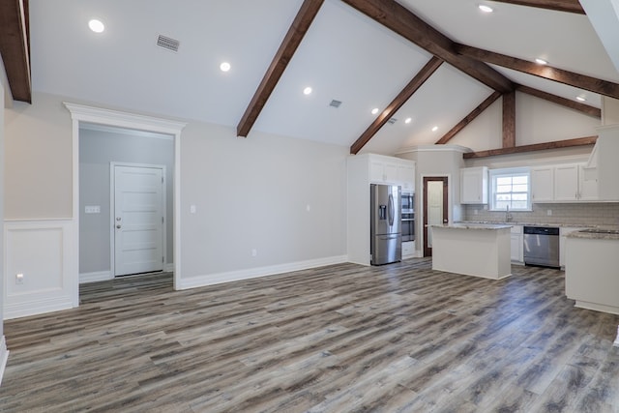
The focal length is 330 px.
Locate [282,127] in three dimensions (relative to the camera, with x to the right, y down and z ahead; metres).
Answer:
(-0.49, -1.46, 5.98)

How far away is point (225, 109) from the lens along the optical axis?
5176mm

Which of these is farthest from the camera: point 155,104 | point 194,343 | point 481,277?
point 481,277

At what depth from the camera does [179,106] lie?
4.84 metres

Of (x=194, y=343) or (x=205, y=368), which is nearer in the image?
(x=205, y=368)

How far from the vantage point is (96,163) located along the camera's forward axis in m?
5.62

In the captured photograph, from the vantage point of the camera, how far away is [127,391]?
2.25 metres

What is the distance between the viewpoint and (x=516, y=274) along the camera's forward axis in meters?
6.00

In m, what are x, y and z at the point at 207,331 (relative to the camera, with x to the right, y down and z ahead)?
(-1.04, 1.27, 3.30)

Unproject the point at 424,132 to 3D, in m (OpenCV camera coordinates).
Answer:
(2.84, -1.82, 8.05)

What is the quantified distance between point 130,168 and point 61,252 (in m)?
2.34

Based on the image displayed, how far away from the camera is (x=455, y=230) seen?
598 cm

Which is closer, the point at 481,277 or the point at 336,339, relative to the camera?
the point at 336,339

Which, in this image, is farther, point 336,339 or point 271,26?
point 271,26

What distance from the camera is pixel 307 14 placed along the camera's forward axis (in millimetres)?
3988

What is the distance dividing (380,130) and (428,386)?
5.76m

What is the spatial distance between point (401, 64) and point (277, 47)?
7.94 ft

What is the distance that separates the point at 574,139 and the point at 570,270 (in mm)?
3827

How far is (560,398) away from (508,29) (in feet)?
13.1

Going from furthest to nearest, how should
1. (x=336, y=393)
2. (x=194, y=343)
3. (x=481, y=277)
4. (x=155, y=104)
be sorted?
(x=481, y=277) → (x=155, y=104) → (x=194, y=343) → (x=336, y=393)

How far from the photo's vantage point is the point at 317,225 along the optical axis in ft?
22.1

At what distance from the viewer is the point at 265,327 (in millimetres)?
3395

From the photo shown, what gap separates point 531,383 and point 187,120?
515 cm
